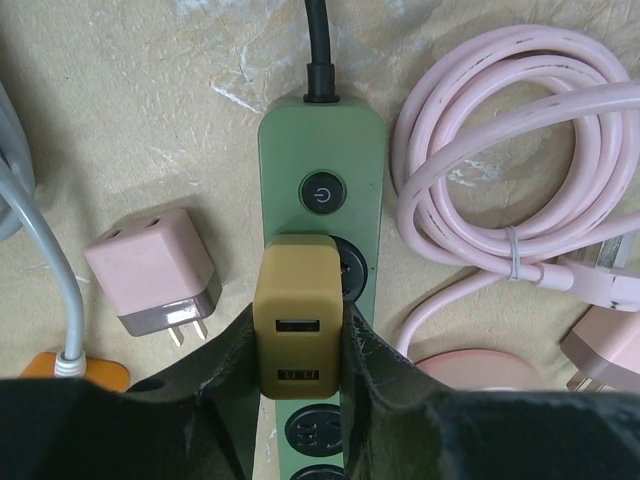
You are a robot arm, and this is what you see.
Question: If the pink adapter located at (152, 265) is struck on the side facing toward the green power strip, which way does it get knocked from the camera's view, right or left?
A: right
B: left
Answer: B: left

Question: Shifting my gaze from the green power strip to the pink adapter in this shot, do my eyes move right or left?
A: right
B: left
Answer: B: left

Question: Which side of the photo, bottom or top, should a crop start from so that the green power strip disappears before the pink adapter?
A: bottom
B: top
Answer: B: top

